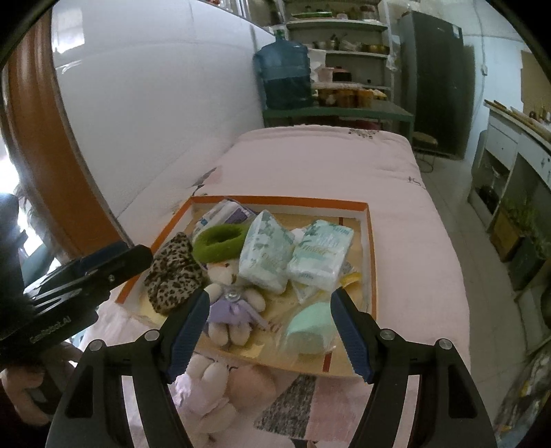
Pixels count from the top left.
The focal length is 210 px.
What's the z-distance of the surface at (423, 93) from the camera? [inches] Round it.
Answer:
48 inches
Distance of the surface at (259, 402) from the lens? [inches] Round it.
Answer:
6 inches
distance camera the surface at (368, 348)
[inches] Round it.
Answer:
3 inches
Tell me how far into the scene the surface at (115, 163) sits, measured from the camera. [inches] Round it.
Answer:
11 inches
Estimate how far from the lens the surface at (413, 174) is. [inches] Round it.
Answer:
15 inches
how far behind the surface at (271, 400), depth-wise, is the surface at (190, 149)? [inches] Round it.
Answer:
13 inches
Tell me how far it is between the surface at (368, 348) and the surface at (190, 149). [inches] Round it.
Answer:
22 inches
